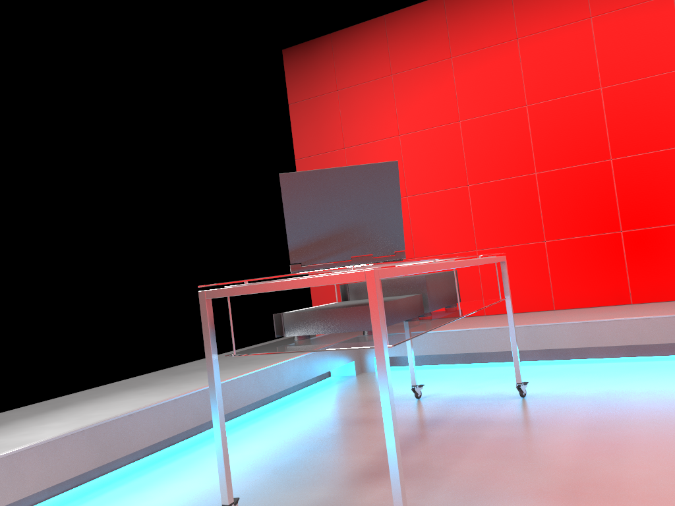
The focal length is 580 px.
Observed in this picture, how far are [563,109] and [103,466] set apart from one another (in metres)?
3.64

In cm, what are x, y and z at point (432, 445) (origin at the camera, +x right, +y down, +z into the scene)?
(36, 72, 220)

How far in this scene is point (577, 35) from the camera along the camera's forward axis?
4097mm

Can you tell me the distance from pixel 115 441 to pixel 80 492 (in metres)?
0.22

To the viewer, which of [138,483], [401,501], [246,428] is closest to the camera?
[401,501]

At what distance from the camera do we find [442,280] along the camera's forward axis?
7.79 feet

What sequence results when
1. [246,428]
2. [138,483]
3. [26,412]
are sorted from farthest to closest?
[246,428], [26,412], [138,483]

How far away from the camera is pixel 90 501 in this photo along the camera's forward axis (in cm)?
203

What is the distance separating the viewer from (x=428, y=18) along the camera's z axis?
15.1 feet

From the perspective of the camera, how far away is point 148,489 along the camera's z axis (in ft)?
6.82

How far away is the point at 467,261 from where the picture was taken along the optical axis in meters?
2.17

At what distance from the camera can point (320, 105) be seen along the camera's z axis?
505 cm

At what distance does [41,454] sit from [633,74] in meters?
4.04

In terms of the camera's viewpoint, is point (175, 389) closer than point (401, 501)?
No

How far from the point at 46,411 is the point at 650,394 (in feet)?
8.53

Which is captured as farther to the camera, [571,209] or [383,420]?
[571,209]

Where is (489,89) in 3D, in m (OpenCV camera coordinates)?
(1.14, -1.23, 4.38)

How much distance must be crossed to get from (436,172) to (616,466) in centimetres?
309

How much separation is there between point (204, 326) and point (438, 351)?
2.39 m

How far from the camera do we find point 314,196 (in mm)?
1655

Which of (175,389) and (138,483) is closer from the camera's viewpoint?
(138,483)

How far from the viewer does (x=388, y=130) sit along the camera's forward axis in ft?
15.6

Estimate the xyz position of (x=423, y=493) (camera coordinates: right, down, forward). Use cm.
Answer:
(26, 71, 174)
